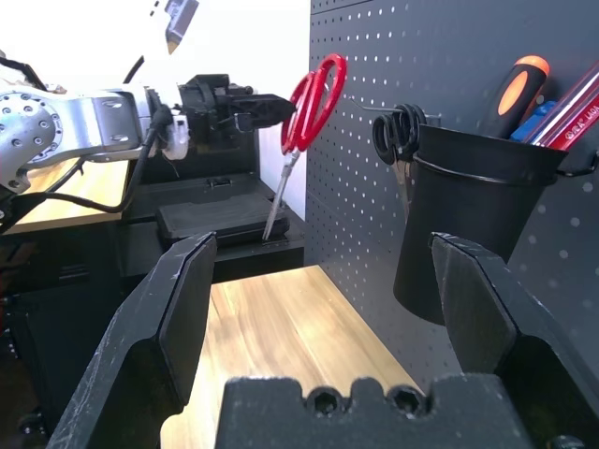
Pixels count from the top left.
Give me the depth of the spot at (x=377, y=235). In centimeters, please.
47
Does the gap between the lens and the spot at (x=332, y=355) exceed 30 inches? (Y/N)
N
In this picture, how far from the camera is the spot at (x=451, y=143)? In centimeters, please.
20
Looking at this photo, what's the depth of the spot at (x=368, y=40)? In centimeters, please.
44
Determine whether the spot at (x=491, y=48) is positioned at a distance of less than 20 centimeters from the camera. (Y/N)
N
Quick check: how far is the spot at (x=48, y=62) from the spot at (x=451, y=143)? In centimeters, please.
150
